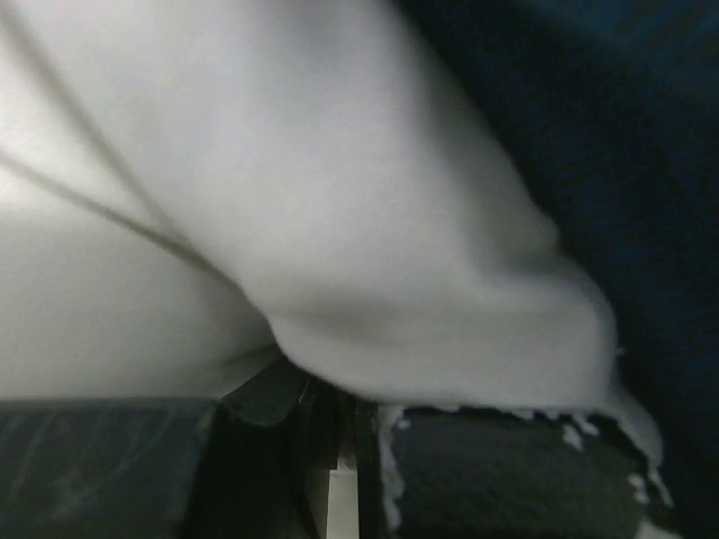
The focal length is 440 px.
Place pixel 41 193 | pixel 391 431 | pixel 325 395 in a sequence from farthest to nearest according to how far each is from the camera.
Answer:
pixel 41 193 > pixel 325 395 > pixel 391 431

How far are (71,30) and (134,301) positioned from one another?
78mm

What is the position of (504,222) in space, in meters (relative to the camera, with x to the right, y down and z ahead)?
(0.030, -0.011, 0.094)

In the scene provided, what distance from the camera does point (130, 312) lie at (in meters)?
0.143

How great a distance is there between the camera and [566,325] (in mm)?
92

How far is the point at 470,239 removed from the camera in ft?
0.299

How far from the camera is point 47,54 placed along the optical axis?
0.115 metres

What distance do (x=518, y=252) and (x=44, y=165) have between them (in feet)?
0.430

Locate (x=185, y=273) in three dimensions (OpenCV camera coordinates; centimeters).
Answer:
(-5.8, 0.0, 14.2)

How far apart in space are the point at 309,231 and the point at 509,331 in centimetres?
4.8

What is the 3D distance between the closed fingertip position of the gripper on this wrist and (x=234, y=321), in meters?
0.040

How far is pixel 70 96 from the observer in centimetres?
11.9

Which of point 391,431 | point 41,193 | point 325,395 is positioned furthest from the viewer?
point 41,193

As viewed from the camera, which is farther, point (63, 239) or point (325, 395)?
point (63, 239)

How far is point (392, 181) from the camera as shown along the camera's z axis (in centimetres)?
9.2

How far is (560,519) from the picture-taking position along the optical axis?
0.030 m

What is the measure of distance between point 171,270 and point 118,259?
0.053ft

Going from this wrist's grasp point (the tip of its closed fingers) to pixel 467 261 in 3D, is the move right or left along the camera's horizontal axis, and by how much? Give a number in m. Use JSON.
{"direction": "right", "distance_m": 0.026}

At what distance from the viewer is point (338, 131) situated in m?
0.095

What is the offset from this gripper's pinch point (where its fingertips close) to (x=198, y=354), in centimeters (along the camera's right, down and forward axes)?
(-5.4, 1.2, 0.4)

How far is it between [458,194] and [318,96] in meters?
0.037

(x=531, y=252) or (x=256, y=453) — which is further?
(x=531, y=252)

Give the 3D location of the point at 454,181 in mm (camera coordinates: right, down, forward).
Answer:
(19, -19, 91)

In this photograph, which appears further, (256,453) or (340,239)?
(340,239)

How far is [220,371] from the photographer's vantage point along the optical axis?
0.162m
